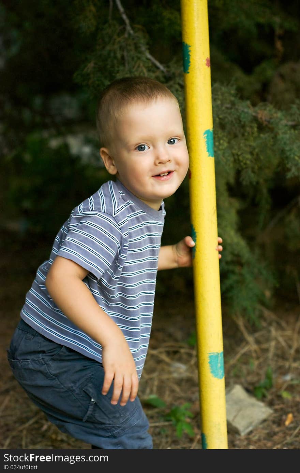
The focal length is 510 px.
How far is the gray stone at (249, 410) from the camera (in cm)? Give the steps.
Edges: (226, 390), (265, 420)
Real span ~ 24.6 cm
Span in pixels = sqrt((265 - 226)**2 + (420 - 390)**2) = 49 px
Depth = focal length * real span / span in pixels = 510 * 24.6 / 49 = 256.0 cm
